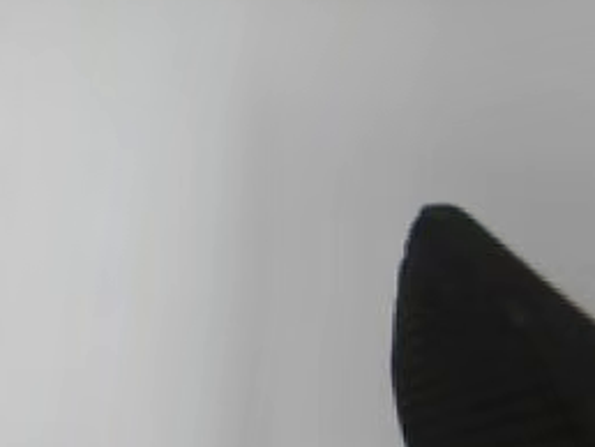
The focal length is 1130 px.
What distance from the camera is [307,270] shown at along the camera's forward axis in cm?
29.5

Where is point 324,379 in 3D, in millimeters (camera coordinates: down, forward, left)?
(39, 297, -6)

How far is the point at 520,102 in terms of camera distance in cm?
30.1

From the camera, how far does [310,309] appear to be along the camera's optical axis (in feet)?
0.971

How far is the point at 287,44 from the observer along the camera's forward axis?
0.292 meters

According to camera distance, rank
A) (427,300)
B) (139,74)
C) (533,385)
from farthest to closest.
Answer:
(139,74) → (427,300) → (533,385)

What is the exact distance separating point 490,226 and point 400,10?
2.37 inches

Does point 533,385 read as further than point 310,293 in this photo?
No

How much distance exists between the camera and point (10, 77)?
0.282m

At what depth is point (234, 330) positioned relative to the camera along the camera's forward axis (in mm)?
294

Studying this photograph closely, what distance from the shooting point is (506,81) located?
11.83 inches

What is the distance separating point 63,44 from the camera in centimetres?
28.3

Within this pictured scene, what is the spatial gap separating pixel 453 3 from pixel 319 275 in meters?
0.079

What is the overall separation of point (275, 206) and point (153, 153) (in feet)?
0.112

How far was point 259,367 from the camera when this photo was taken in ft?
0.967

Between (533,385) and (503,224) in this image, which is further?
(503,224)

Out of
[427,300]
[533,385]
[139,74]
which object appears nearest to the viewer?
[533,385]

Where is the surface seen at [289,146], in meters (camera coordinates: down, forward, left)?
(-0.020, 0.293, 0.002)

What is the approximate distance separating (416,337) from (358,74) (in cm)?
18.3

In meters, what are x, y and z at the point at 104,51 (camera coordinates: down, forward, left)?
(-0.044, 0.285, 0.049)

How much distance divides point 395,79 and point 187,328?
0.273 ft

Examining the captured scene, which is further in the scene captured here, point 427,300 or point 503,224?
point 503,224

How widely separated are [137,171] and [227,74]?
34mm
